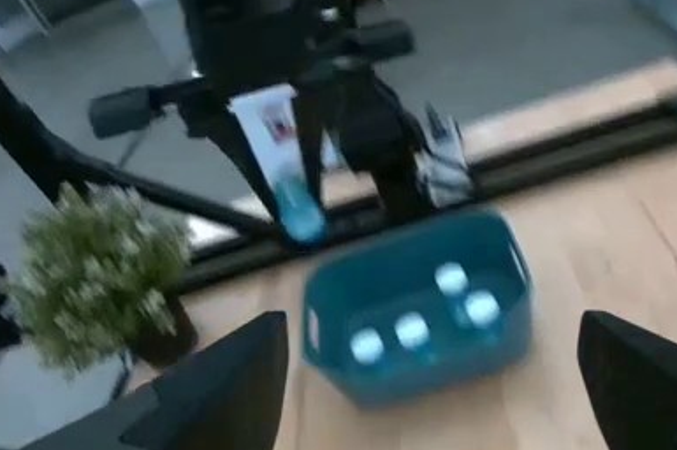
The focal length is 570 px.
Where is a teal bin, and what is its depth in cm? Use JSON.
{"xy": [371, 287], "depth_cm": 58.8}
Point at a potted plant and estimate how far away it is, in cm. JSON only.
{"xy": [106, 257], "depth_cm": 53.7}
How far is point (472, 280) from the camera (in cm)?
57.6
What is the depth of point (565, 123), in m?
0.731
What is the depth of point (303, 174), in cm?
35.6
